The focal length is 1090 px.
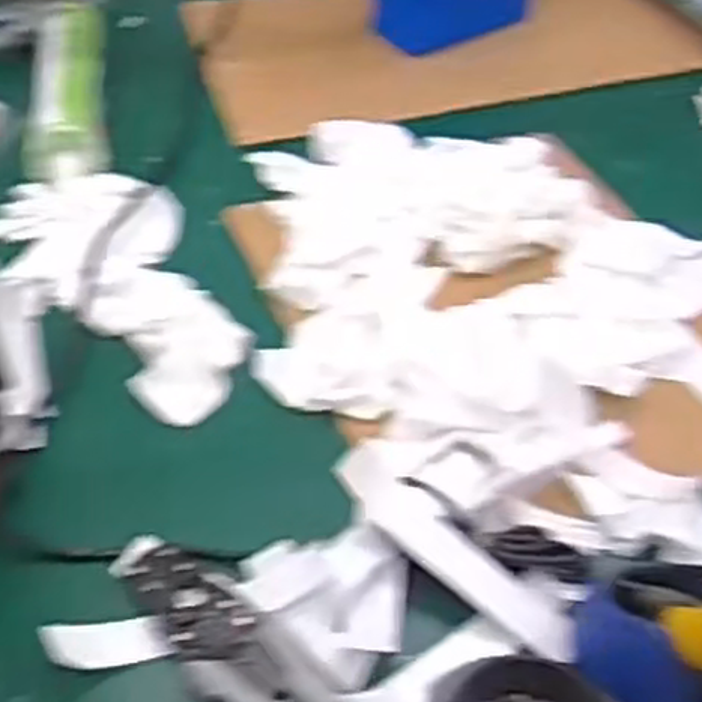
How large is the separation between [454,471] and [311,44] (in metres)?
0.491

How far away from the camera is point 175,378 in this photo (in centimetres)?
66.5

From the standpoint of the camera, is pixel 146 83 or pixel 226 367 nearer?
pixel 226 367

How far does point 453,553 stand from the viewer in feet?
1.793

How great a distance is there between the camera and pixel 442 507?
55.9 centimetres

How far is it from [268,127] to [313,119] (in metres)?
0.037

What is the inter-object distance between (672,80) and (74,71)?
1.557ft

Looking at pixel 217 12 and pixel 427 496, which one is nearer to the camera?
pixel 427 496

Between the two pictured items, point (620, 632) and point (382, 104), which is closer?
point (620, 632)

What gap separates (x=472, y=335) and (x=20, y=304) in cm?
30.0

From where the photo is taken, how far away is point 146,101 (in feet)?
3.041

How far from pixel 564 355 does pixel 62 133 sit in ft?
1.349

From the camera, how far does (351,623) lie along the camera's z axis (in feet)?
1.711

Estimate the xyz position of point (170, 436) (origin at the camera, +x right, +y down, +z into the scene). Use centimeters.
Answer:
(-10.6, 5.1, 64.1)

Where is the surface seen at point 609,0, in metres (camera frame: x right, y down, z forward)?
(0.234, -0.317, 1.002)

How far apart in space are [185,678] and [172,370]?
0.719 ft

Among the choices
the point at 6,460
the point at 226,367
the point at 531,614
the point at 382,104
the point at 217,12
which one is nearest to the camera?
the point at 531,614

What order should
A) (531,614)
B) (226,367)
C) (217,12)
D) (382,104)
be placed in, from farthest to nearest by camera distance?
(217,12) > (382,104) > (226,367) > (531,614)

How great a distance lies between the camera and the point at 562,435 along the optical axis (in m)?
0.616

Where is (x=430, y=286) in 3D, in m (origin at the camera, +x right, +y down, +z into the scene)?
(0.052, -0.042, 0.717)

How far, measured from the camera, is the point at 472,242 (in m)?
0.732

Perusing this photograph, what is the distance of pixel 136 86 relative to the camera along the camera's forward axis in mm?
947

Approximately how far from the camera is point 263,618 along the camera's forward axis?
1.729 feet
